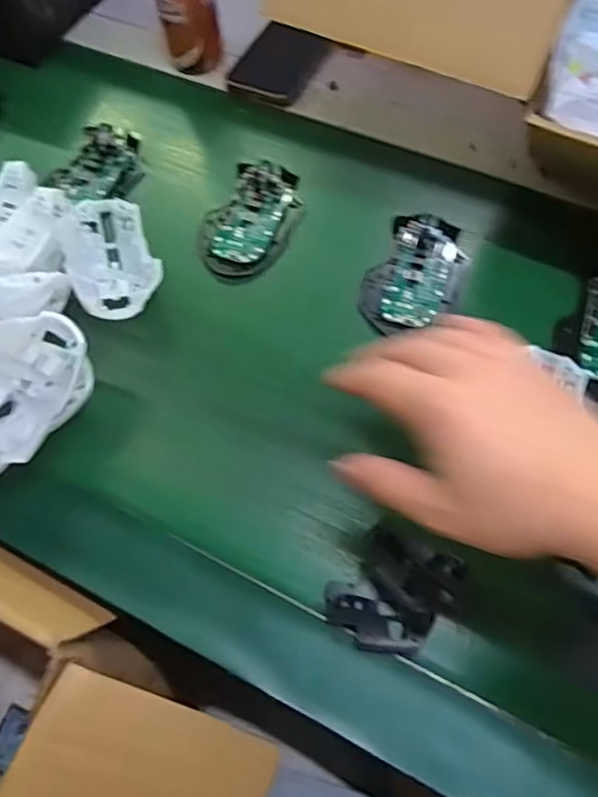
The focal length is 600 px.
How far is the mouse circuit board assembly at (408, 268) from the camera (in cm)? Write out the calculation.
Edge pixels: (414, 214), (414, 329)
Real size ≈ 9.3 cm
Apparent size = 329 - 214 = 115 px
Depth = focal length × real size / apparent size = 600 × 9.3 / 115 = 48.5 cm
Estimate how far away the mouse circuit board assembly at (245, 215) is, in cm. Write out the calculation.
Edge pixels: (284, 168), (218, 278)
Real size ≈ 11.0 cm
Apparent size = √((284 - 218)² + (278 - 168)²) = 128 px
Depth = focal length × real size / apparent size = 600 × 11.0 / 128 = 51.6 cm
